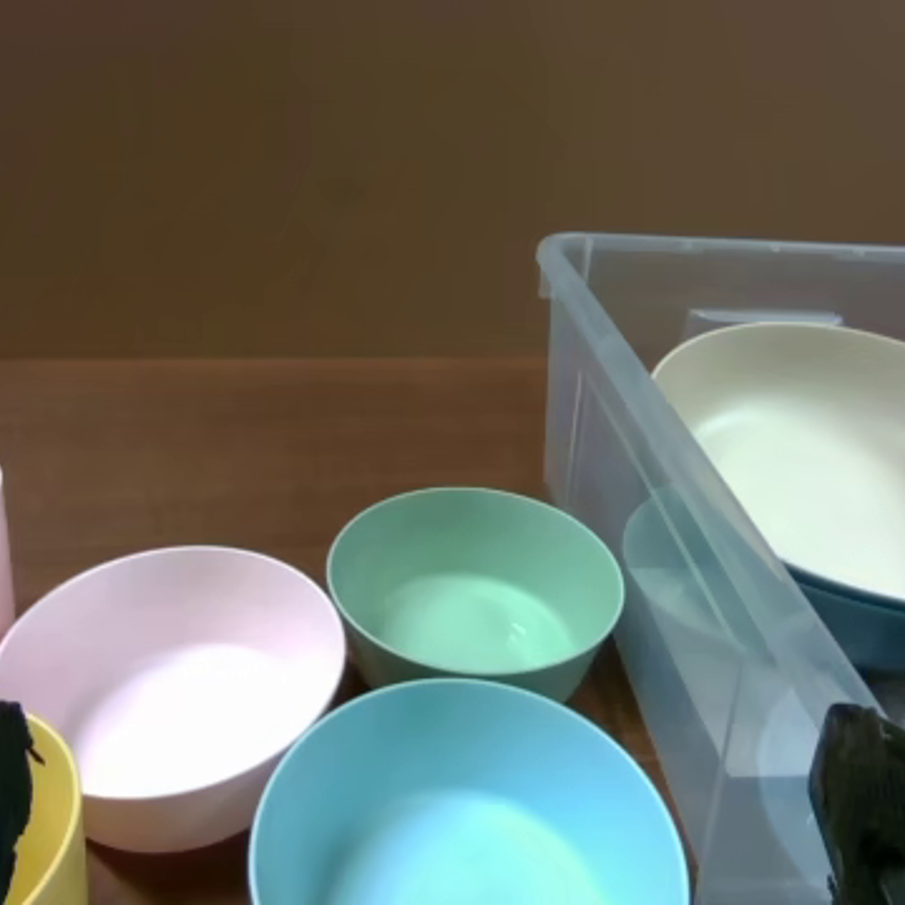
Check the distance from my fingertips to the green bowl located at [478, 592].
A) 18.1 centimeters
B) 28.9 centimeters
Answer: B
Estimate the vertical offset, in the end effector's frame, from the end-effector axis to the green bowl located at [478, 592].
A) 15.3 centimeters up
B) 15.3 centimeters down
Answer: B
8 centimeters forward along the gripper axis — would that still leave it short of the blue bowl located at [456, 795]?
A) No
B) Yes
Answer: B
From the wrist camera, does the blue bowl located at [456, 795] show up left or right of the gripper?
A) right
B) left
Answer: A
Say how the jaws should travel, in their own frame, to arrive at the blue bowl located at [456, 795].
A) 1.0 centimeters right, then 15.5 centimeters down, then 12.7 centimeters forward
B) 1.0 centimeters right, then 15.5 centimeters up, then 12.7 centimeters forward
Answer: A
